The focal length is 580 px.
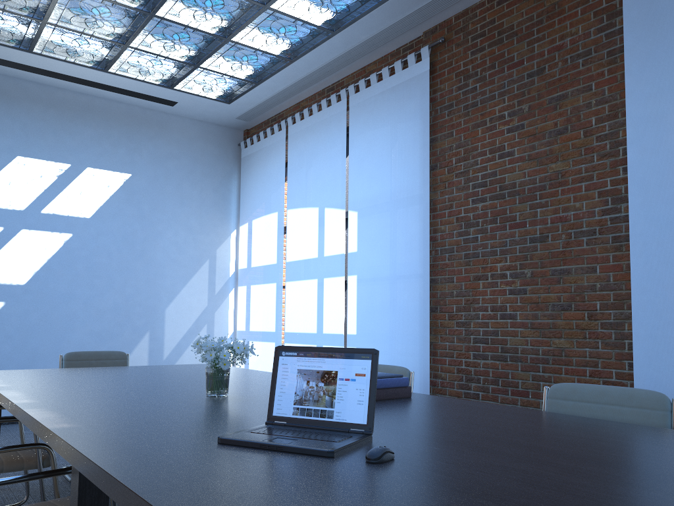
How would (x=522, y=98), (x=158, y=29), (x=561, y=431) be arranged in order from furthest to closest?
(x=158, y=29) > (x=522, y=98) > (x=561, y=431)

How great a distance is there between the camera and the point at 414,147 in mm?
5546

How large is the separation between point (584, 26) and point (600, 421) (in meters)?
3.25

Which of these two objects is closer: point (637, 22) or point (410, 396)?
point (410, 396)

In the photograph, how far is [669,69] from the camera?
371 cm

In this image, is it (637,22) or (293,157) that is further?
(293,157)

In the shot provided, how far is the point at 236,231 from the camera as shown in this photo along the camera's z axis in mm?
8445

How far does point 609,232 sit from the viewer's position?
4.03 m

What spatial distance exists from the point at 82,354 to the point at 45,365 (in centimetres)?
249

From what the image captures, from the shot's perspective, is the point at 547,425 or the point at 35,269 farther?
the point at 35,269

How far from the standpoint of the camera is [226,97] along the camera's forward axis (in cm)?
738

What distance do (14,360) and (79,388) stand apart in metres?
4.23

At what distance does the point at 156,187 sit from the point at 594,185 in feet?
18.4

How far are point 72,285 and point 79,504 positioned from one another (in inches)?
225

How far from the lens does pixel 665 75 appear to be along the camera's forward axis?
372cm

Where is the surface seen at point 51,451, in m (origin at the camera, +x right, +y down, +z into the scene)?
(-1.26, 0.77, 2.56)

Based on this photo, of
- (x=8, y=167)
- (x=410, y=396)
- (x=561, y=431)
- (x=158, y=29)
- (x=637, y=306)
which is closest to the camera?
(x=561, y=431)

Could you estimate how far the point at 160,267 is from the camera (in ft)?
25.4

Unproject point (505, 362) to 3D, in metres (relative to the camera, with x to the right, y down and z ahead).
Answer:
(1.35, 0.68, 4.66)

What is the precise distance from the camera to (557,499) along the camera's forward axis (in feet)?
3.99

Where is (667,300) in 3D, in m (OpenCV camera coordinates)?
(2.06, 0.15, 3.63)

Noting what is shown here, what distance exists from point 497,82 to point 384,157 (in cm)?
139

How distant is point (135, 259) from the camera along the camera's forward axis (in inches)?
297
